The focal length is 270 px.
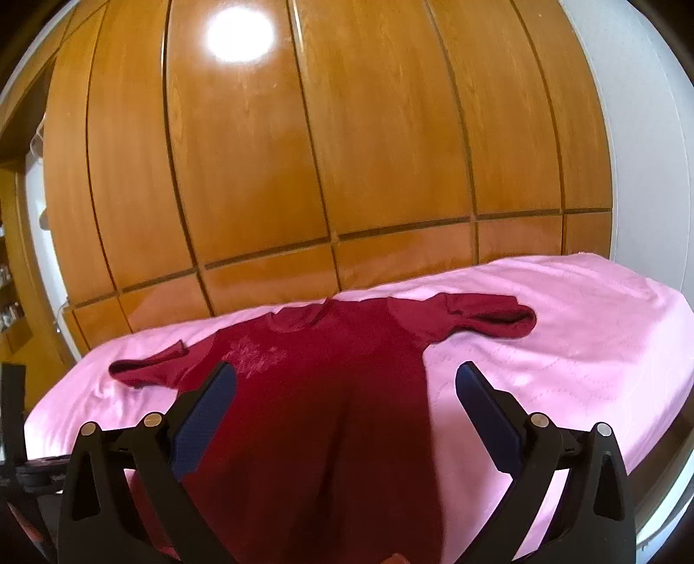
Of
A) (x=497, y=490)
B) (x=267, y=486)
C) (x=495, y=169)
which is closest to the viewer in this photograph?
(x=497, y=490)

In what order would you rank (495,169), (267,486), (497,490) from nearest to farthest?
(497,490)
(267,486)
(495,169)

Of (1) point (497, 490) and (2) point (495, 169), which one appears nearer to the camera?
(1) point (497, 490)

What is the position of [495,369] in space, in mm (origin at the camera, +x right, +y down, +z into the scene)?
(202, 110, 314)

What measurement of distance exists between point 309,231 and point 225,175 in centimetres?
27.0

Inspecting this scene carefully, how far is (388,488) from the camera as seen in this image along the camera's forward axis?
0.19 meters

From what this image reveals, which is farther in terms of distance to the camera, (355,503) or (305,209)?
(305,209)

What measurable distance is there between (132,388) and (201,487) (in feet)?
1.07

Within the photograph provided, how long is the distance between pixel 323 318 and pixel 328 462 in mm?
314

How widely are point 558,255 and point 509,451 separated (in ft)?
3.12

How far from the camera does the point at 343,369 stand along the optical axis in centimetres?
37.6

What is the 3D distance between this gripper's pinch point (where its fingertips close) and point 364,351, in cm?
28.8

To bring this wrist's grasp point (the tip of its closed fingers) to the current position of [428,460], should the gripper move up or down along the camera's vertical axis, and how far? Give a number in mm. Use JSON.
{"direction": "down", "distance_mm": 128}

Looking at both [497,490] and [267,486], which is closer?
[497,490]

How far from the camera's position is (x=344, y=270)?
70.3 cm

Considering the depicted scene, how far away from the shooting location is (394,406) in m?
0.29

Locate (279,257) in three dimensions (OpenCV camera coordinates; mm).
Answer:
(-173, -82, 681)

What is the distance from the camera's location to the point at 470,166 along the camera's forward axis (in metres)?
0.61

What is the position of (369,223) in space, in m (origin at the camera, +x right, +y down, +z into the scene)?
(0.057, -0.164, 0.662)

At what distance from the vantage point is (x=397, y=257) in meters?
0.70

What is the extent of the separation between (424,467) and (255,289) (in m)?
0.62

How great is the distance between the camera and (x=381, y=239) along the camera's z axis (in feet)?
2.23

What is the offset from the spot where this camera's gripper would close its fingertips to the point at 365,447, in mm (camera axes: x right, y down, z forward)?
(18, 127, 113)

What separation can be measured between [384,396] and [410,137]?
593 mm

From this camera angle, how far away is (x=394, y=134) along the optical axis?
584mm

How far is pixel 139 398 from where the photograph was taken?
1.179ft

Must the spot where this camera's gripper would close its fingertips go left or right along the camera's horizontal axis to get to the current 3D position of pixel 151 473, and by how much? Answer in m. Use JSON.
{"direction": "left", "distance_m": 0.051}
